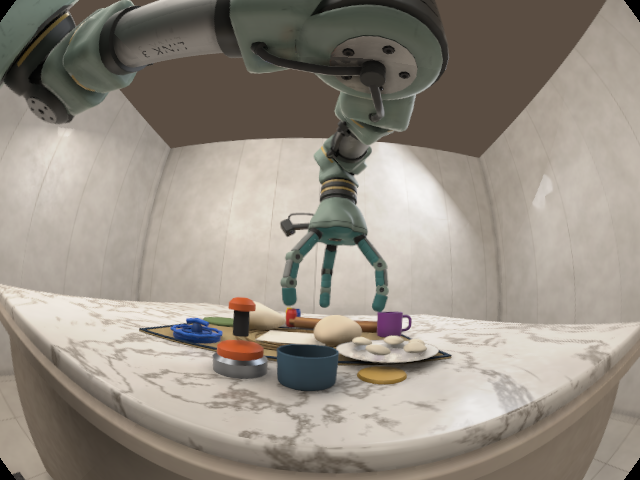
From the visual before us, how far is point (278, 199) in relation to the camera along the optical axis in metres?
2.113

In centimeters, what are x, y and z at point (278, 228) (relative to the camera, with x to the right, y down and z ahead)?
(-36.8, -10.2, 204.5)

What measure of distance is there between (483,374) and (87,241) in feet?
7.895

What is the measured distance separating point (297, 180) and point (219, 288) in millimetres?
1231

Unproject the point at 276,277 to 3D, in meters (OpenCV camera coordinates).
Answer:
(-0.369, 0.318, 1.939)

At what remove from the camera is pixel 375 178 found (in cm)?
215.2

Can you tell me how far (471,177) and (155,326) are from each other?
9.394ft

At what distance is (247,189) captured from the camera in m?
2.148

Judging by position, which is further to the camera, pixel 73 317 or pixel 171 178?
pixel 171 178

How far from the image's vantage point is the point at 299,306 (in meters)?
1.877

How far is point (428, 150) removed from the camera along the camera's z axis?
223.7 cm

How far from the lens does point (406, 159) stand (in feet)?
7.237

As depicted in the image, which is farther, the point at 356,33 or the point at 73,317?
the point at 73,317

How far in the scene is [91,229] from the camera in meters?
1.290

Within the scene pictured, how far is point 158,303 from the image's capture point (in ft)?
3.477

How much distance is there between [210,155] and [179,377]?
253.5 centimetres

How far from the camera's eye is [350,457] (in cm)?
13.2

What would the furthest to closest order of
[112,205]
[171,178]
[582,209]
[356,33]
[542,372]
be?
1. [171,178]
2. [112,205]
3. [582,209]
4. [542,372]
5. [356,33]

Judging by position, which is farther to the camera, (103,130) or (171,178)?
(171,178)

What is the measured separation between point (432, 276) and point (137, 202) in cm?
299.0

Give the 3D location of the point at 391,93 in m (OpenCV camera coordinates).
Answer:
(0.049, -0.101, 0.134)

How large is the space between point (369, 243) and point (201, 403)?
294 mm

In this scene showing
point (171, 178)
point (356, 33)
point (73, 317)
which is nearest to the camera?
point (356, 33)
